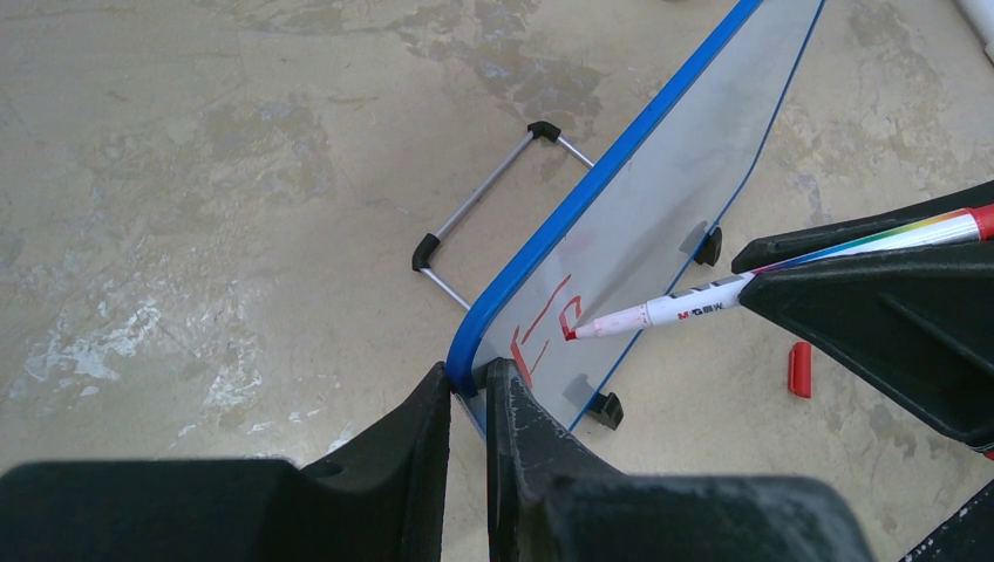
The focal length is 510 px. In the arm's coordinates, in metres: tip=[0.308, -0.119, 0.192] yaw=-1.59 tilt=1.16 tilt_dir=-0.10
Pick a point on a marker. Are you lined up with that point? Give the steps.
Marker: pixel (964, 225)
Going straight down, the gripper lands at: (431, 409)
Error right in the picture: about 0.122 m
Error up in the picture: about 0.034 m
Picture right, in the arm's axes = (cos(yaw), sin(yaw)) = (cos(-1.59), sin(-1.59)) = (-0.019, -1.000)
Picture up, in the arm's axes = (-sin(yaw), cos(yaw)) = (1.000, -0.019)
Move = error right * picture right + error up * picture up = 0.122 * (-0.019, -1.000) + 0.034 * (1.000, -0.019) = (0.032, -0.123) m
Goal = tip + move = (0.308, -0.119) + (0.032, -0.123) = (0.340, -0.242) m
Length of the move = sqrt(0.032^2 + (-0.123)^2) = 0.127 m
Lined up (within 0.02 m)? 0.127 >= 0.02, so no
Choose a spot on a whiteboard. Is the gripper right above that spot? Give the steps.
Whiteboard: pixel (605, 256)
Going straight down, the gripper lands at: (431, 409)
Error right in the picture: about 0.047 m
Error up in the picture: about 0.042 m
Picture right, in the arm's axes = (cos(yaw), sin(yaw)) = (cos(-1.59), sin(-1.59)) = (-0.019, -1.000)
Picture up, in the arm's axes = (-sin(yaw), cos(yaw)) = (1.000, -0.019)
Move = error right * picture right + error up * picture up = 0.047 * (-0.019, -1.000) + 0.042 * (1.000, -0.019) = (0.041, -0.048) m
Goal = tip + move = (0.308, -0.119) + (0.041, -0.048) = (0.349, -0.167) m
Length of the move = sqrt(0.041^2 + (-0.048)^2) = 0.063 m
Lined up (within 0.02 m)? 0.063 >= 0.02, so no
